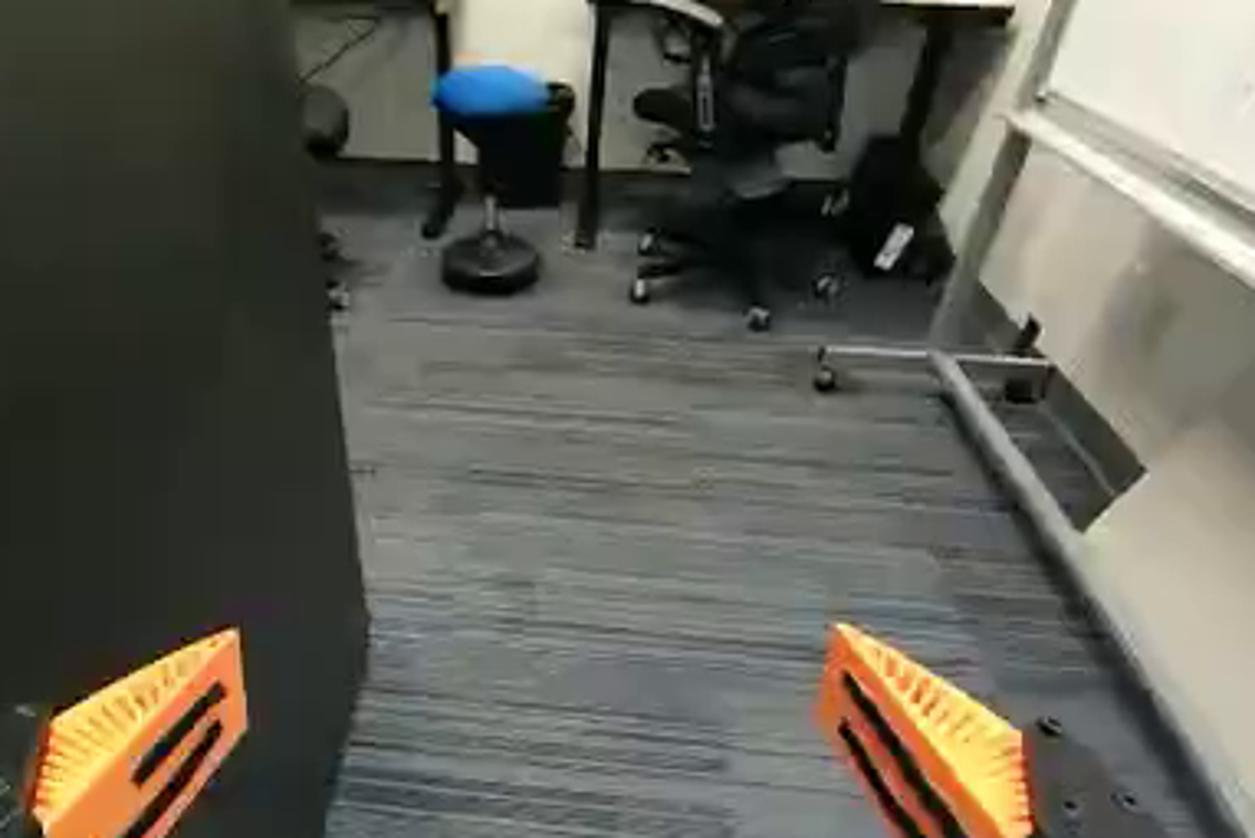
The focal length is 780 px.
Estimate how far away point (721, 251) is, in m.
2.610
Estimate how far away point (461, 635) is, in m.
1.349
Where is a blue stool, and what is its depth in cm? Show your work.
Pixel: (501, 110)
Endpoints: (501, 67), (501, 294)
Size in the image = 294 - 67 = 227 px
Real size ≈ 61.6 cm
Distance from the camera = focal length * real size / size in the image = 780 * 61.6 / 227 = 211.7 cm
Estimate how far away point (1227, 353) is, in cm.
140.0
